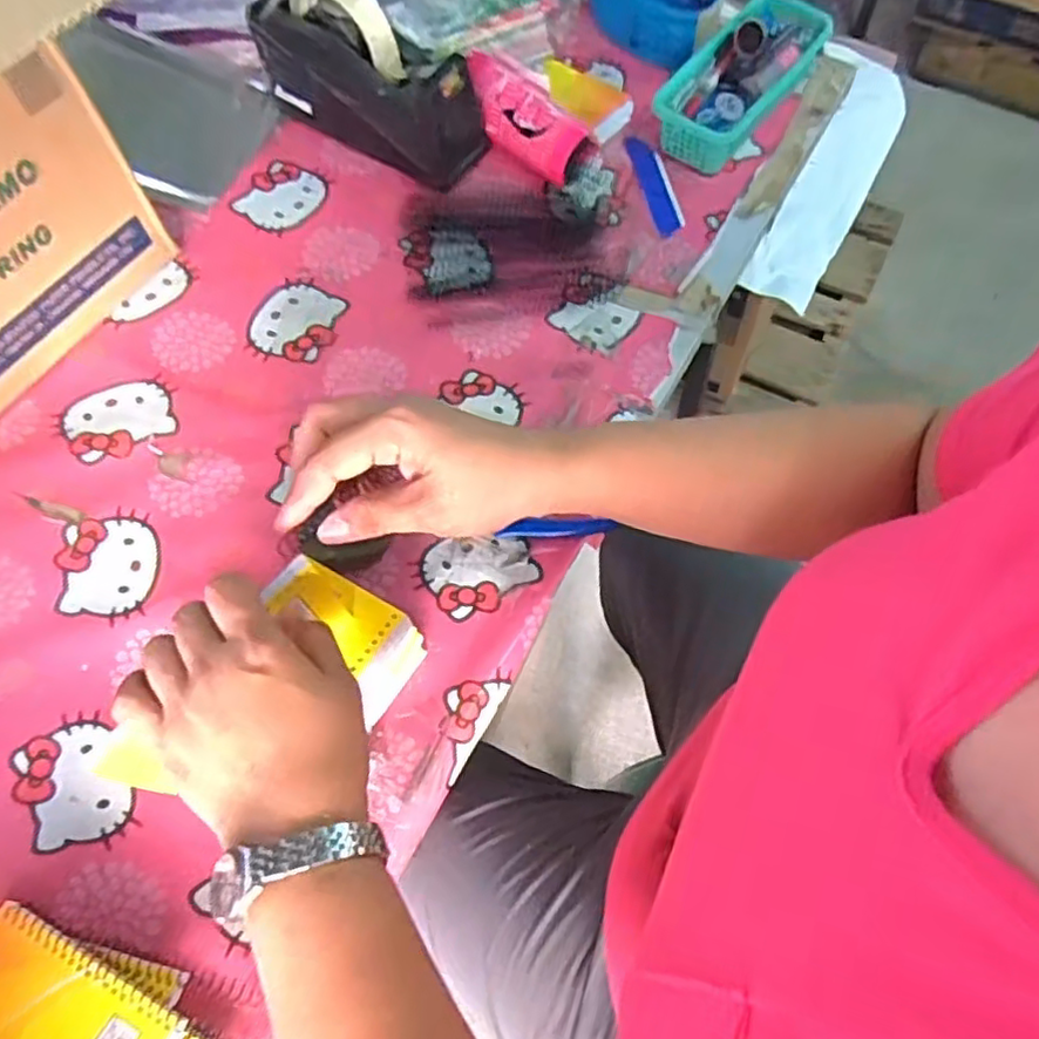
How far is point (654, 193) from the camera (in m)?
0.71
